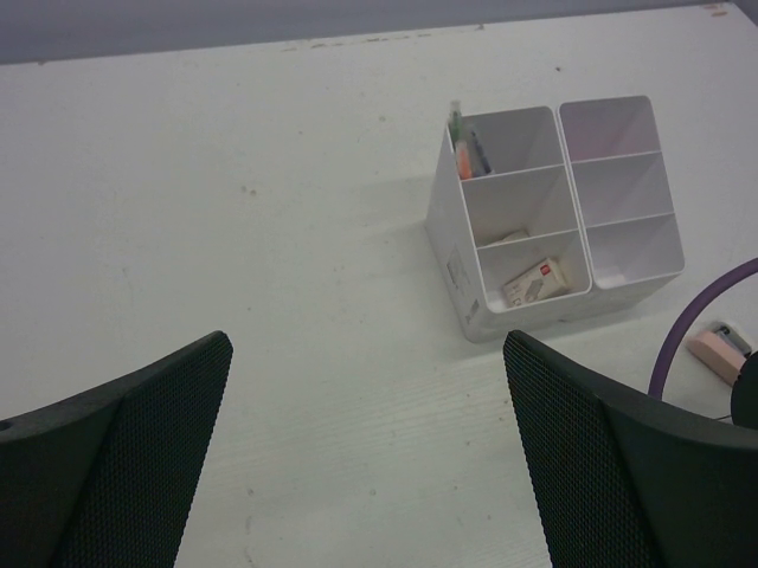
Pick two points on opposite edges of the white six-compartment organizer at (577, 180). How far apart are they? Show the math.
Real span ≈ 18.8 cm
Opposite edges: (526, 109), (572, 319)
Apparent span = √((572 - 526)² + (319 - 109)²) = 215 px
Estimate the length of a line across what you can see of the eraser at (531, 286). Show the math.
Real span ≈ 5.5 cm
Opposite edges: (506, 298), (561, 273)
Apparent span = √((561 - 506)² + (298 - 273)²) = 60 px
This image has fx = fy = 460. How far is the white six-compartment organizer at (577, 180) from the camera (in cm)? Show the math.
Depth = focal length · real span / apparent span = 460 · 18.8 / 215 = 40.2 cm
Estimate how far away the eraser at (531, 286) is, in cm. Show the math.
Depth = focal length · real span / apparent span = 460 · 5.5 / 60 = 42.2 cm
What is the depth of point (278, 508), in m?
0.344
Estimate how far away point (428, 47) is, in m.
0.612
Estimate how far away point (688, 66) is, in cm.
64.4
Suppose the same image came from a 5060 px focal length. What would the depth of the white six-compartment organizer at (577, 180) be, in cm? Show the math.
Depth = focal length · real span / apparent span = 5060 · 18.8 / 215 = 442.5 cm
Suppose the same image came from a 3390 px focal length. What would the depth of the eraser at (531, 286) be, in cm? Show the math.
Depth = focal length · real span / apparent span = 3390 · 5.5 / 60 = 310.8 cm
